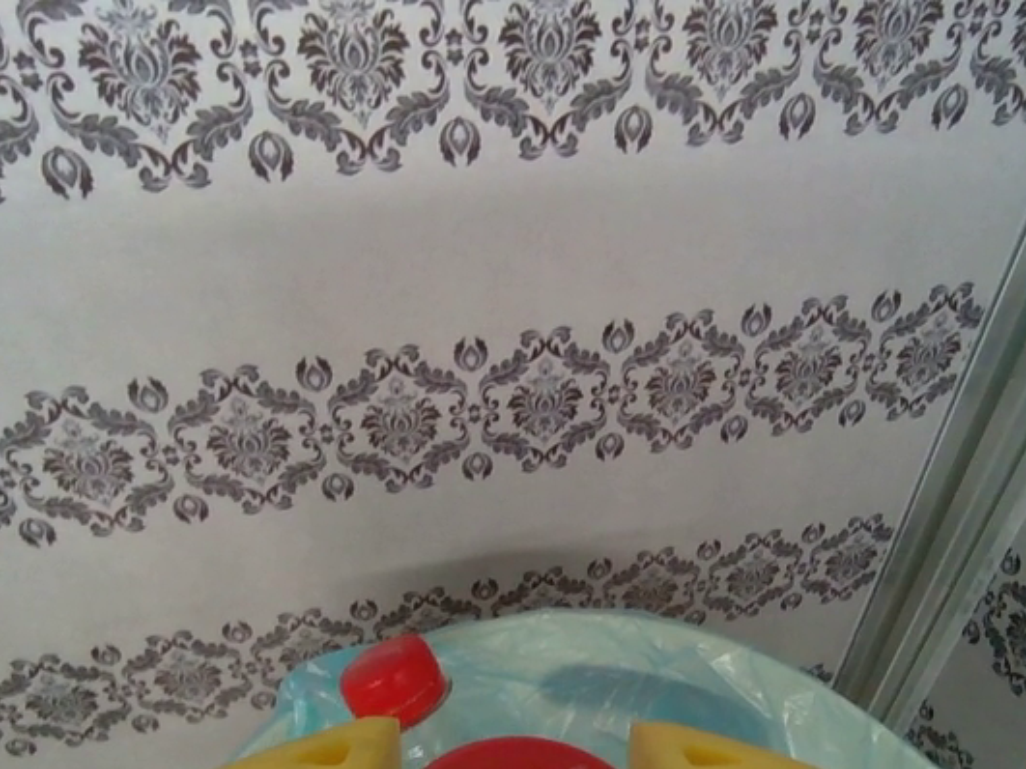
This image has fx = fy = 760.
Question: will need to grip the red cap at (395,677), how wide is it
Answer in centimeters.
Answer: I'd say 3.0cm.

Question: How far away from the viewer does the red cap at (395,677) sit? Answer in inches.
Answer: 9.1in or so.

